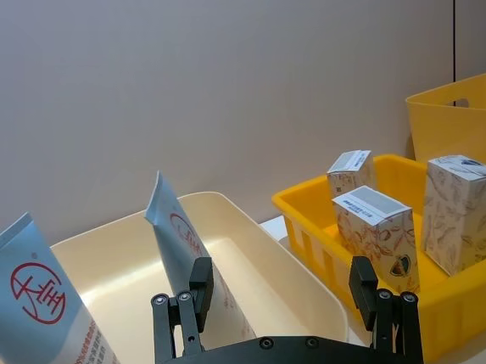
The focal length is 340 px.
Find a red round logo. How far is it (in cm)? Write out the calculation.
Location: (36, 286)
Opposite edges: (21, 265), (58, 320)
Size in pixels = sqrt((58 - 21)^2 + (320 - 265)^2) = 66 px
Real size: about 3.8 cm
Depth = focal length * real size / size in pixels = 340 * 3.8 / 66 = 19.6 cm
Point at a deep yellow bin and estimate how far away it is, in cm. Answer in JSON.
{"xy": [462, 305], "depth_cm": 22.9}
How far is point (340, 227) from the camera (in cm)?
30.5
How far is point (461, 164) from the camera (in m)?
0.291
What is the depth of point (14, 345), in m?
0.164
